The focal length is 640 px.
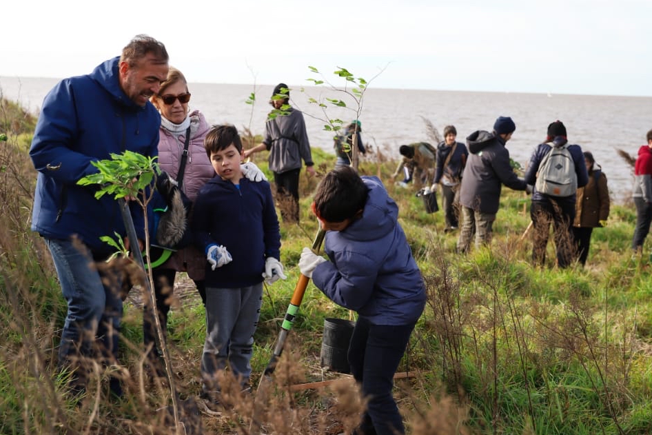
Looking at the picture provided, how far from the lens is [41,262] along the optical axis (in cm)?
380

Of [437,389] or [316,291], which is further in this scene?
[316,291]

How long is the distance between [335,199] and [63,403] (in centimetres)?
152

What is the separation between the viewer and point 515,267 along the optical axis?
595cm

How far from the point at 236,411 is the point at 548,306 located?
351 cm

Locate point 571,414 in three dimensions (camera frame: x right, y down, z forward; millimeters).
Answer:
(1272, 1023, 3228)

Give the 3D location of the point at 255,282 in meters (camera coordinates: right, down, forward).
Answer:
(-0.38, 0.36, 3.47)

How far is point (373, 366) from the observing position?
9.48ft

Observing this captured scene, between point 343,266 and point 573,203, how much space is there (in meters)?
4.51

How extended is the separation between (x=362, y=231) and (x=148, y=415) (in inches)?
51.6

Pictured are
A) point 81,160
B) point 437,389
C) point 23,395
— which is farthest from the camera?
point 437,389

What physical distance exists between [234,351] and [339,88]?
1.59 metres

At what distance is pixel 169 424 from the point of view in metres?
2.98

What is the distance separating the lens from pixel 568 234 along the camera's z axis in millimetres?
6374

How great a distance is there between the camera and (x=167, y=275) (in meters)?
3.86

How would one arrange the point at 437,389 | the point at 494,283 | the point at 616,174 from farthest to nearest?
the point at 616,174, the point at 494,283, the point at 437,389

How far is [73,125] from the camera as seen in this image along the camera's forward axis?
9.82 feet

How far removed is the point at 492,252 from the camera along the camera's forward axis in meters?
6.21

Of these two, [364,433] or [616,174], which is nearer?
[364,433]

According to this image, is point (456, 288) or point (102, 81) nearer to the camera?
point (102, 81)

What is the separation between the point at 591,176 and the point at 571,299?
3.49m

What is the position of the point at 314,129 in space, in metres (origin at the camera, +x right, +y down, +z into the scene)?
(-0.60, -4.74, 34.37)

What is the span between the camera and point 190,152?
11.9 ft
